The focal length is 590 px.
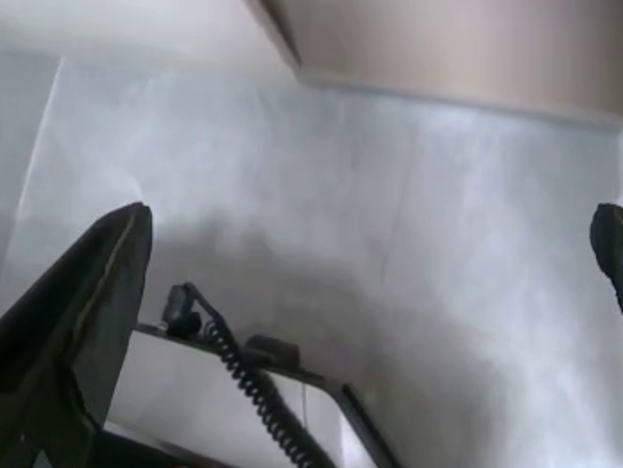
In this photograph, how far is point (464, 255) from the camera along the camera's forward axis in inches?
28.54

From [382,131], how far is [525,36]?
20.6 centimetres

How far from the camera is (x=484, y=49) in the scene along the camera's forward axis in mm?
657

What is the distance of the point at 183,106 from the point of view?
83.0cm

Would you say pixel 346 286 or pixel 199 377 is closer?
pixel 199 377

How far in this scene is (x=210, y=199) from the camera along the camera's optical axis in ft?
2.673

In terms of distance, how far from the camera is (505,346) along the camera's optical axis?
70.3 centimetres

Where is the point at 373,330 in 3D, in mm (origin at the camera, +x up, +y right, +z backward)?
(-124, 80, -748)

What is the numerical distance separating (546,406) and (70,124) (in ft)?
2.480

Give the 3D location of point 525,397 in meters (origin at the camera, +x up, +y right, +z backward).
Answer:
(-0.196, 0.257, -0.693)

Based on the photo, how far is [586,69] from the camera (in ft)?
2.050

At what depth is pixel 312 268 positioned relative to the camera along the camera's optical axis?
0.773 metres

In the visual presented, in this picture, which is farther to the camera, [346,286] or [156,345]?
[346,286]

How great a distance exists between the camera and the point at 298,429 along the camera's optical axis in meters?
0.488

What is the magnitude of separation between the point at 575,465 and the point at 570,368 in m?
0.113

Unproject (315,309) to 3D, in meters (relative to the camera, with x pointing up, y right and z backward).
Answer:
(-0.099, 0.007, -0.769)

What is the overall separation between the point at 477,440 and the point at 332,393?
0.988 ft

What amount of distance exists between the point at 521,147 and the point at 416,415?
358 millimetres

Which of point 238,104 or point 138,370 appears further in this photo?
point 238,104

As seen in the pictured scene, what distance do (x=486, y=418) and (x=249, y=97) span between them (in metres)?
0.517

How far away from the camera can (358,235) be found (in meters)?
0.760
